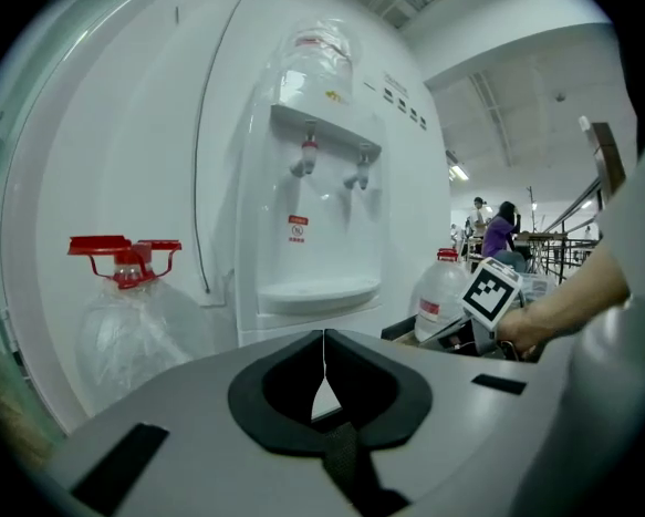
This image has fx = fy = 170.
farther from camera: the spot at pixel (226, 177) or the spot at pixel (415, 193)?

The spot at pixel (415, 193)

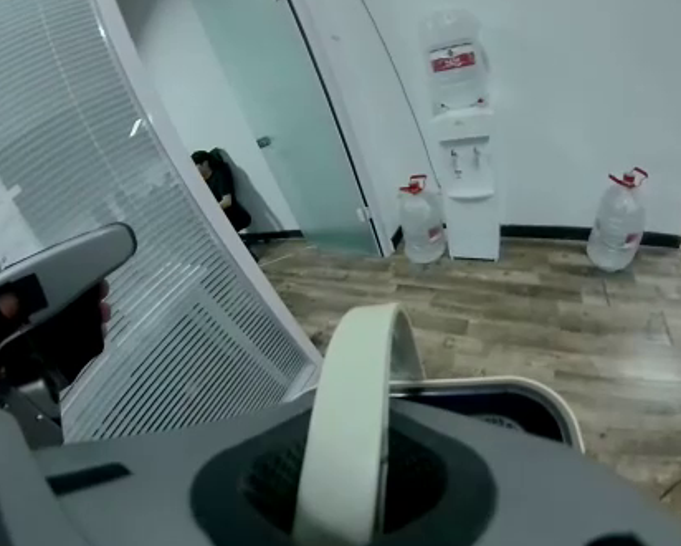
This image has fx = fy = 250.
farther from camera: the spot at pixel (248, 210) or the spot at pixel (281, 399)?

The spot at pixel (248, 210)

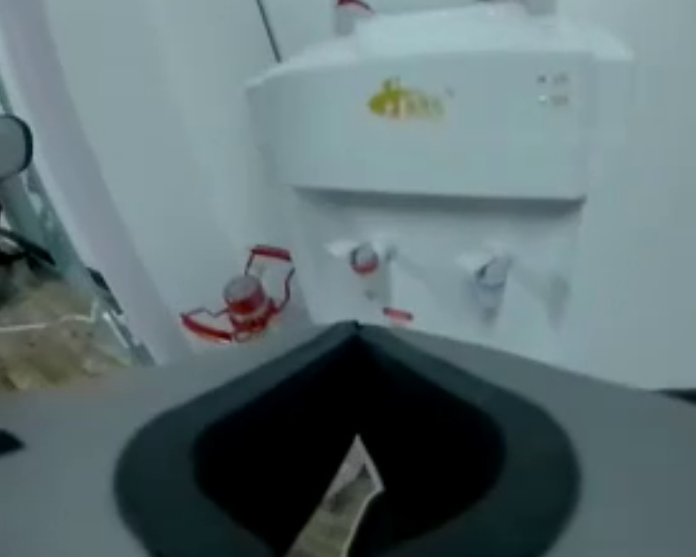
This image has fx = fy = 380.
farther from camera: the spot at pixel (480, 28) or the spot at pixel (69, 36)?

The spot at pixel (69, 36)

